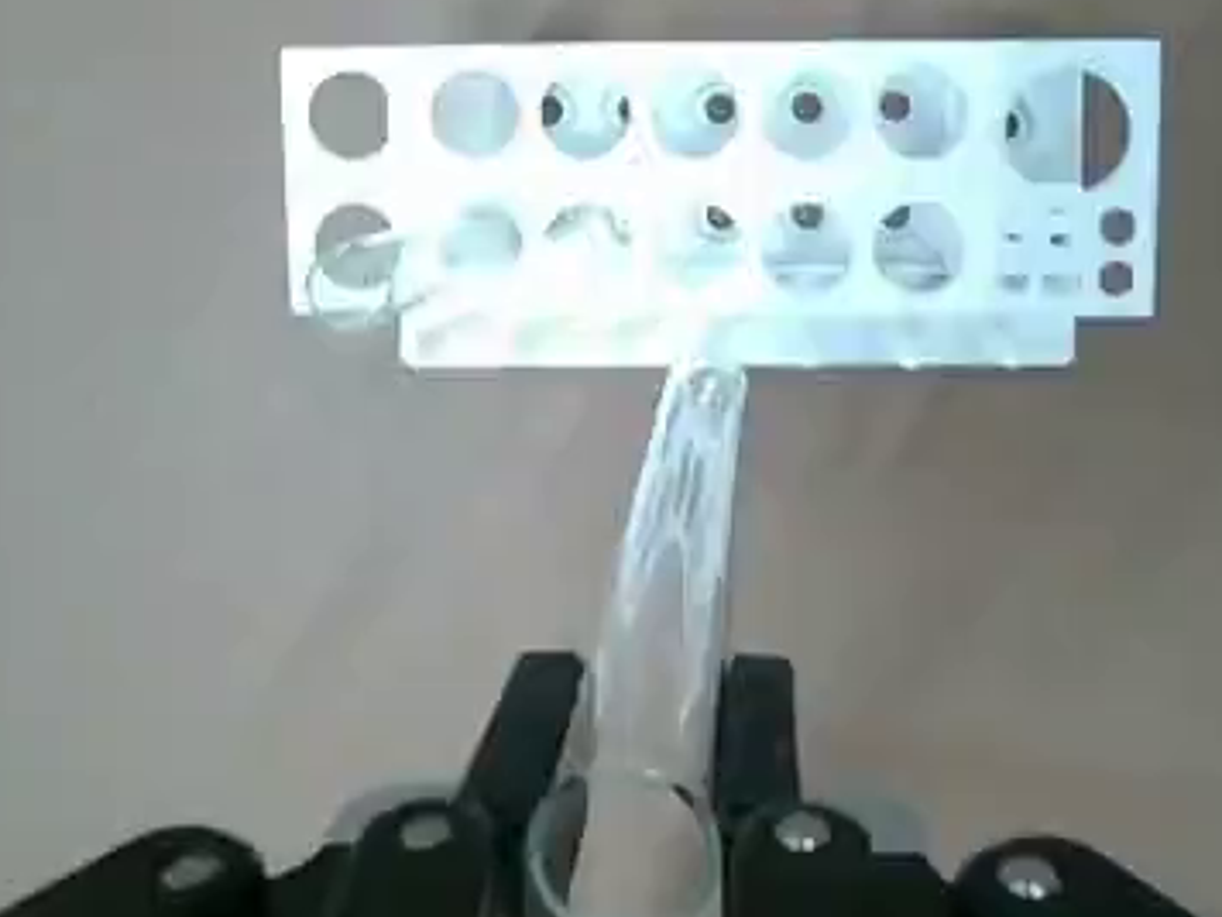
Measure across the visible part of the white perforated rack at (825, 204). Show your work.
Physical size: about 22.2 cm
Opposite edges: (286, 204), (1155, 204)
Size in pixels = 1155 - 286 = 869 px
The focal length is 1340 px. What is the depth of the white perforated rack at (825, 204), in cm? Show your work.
Distance = focal length * physical size / size in pixels = 1340 * 22.2 / 869 = 34.2 cm
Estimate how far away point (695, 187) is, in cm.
33.7
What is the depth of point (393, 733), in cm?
46.7
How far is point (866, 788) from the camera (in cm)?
46.0
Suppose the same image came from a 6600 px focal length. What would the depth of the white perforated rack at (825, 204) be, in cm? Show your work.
Distance = focal length * physical size / size in pixels = 6600 * 22.2 / 869 = 168.6 cm
